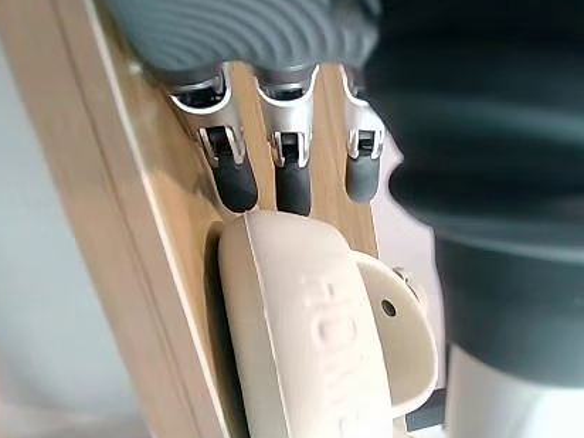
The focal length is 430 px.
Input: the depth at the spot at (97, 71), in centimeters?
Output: 7.4 centimeters
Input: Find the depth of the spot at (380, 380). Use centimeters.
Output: 10.1 centimeters
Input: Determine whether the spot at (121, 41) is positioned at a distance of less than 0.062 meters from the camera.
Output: Nope
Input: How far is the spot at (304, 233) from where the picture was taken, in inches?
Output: 4.2 inches
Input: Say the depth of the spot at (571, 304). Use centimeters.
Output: 5.1 centimeters
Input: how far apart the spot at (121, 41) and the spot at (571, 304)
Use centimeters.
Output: 8.0 centimeters
